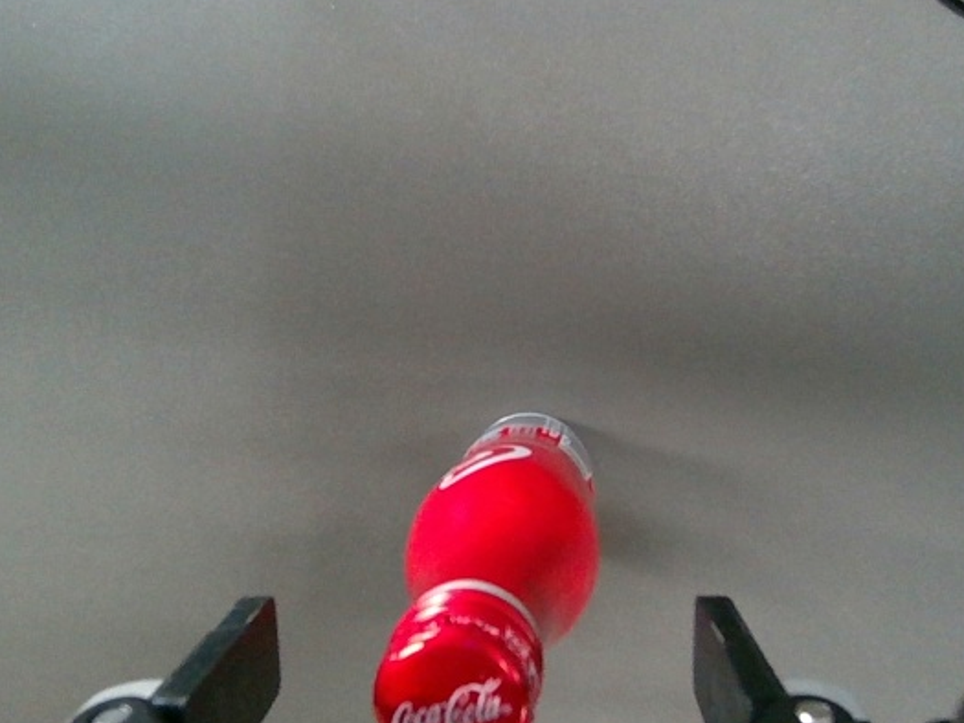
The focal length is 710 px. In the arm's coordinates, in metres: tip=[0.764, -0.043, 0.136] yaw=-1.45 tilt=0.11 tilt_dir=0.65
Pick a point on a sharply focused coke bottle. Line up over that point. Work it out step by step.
Sharply focused coke bottle: pixel (504, 544)
Where the gripper would land: (478, 609)
Gap right in the picture ≈ 0.006 m
Gap up in the picture ≈ 0.015 m
Picture right, in the arm's axes = (cos(yaw), sin(yaw)) = (cos(-1.45), sin(-1.45)) = (0.121, -0.993)
Picture up, in the arm's axes = (-sin(yaw), cos(yaw)) = (0.993, 0.121)
Move = gap right · picture right + gap up · picture up = 0.006 · (0.121, -0.993) + 0.015 · (0.993, 0.121) = (0.016, -0.004) m
Target = tip + move = (0.764, -0.043) + (0.016, -0.004) = (0.780, -0.047) m
Distance to move = √(0.016² + (-0.004)²) = 0.016 m
Lined up to begin with (within 0.02 m)? 0.016 < 0.02, so yes
